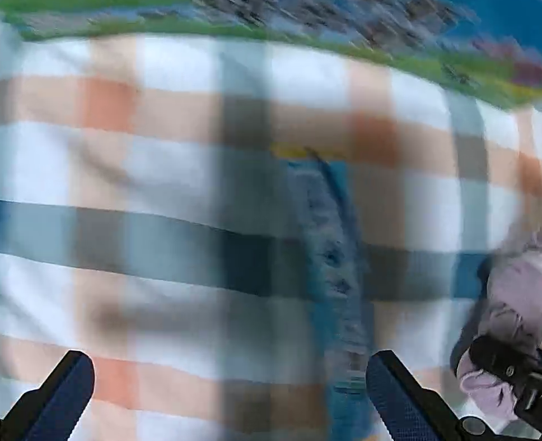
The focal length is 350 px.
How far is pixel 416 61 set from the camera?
183 mm

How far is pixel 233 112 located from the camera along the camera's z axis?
16.9 cm

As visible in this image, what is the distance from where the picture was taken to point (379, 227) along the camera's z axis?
0.574 feet

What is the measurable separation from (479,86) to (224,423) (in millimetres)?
258

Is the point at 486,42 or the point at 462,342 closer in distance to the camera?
the point at 486,42

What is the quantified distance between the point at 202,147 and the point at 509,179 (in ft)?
0.666

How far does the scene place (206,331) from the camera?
0.154 m

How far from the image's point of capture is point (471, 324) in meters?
0.184

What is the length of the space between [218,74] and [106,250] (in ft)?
0.349

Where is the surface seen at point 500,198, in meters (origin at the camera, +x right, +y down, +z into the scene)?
(0.155, -0.018, 0.194)

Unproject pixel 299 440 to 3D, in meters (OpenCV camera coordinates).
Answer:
(0.019, 0.116, 0.156)

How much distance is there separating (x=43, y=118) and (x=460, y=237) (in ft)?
0.804

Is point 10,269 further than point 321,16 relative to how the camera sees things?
No

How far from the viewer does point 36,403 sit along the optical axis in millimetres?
63

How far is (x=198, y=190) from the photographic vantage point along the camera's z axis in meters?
0.163

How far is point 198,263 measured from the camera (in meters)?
0.156

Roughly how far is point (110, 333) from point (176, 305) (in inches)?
1.43

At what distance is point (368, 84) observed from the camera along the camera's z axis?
182 millimetres

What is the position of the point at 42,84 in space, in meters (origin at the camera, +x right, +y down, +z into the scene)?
(-0.124, -0.080, 0.151)

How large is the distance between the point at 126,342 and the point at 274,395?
0.078 m

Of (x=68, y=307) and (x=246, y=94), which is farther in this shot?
(x=246, y=94)
